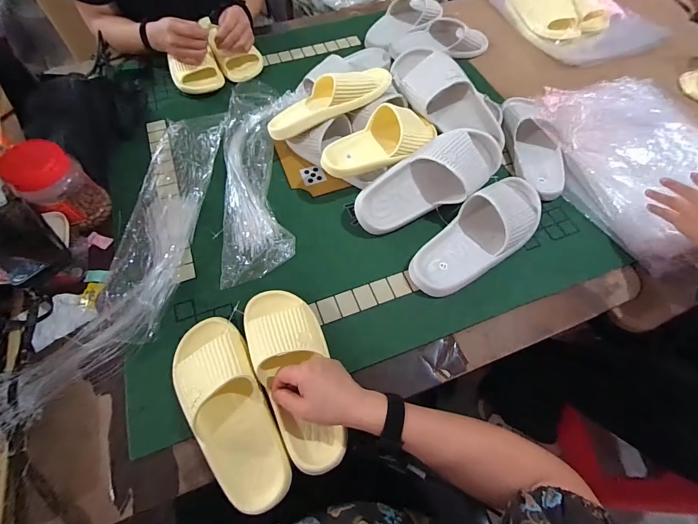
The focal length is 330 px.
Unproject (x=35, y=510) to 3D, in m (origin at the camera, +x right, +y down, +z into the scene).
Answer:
(-0.386, 0.306, 0.409)

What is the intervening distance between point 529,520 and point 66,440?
21.46 inches

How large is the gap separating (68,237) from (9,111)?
0.811ft

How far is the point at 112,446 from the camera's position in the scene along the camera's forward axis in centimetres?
43.7

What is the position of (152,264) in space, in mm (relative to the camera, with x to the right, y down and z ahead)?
(-321, 3, 540)

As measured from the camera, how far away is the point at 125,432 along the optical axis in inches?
17.53

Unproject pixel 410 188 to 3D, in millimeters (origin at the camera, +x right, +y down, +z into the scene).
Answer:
(110, -131, 594)

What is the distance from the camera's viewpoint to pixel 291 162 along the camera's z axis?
674mm

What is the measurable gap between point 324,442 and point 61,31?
2113mm

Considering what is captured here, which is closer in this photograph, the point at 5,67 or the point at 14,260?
the point at 14,260

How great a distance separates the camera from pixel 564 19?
2.809ft

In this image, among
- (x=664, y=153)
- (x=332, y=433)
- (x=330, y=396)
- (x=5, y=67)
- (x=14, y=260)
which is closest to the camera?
(x=330, y=396)

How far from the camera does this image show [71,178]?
52.4cm

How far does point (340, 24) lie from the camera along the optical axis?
33.50 inches

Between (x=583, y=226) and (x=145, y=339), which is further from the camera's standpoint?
(x=583, y=226)

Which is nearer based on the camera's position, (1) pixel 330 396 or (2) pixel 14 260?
(1) pixel 330 396

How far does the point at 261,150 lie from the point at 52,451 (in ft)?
1.802

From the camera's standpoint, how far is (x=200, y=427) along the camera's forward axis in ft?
1.416

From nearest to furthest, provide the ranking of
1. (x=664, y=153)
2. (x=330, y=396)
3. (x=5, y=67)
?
(x=330, y=396), (x=5, y=67), (x=664, y=153)

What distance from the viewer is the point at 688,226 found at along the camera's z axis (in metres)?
0.518

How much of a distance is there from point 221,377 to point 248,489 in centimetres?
13.5

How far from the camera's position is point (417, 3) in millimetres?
882

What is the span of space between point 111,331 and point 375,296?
408mm
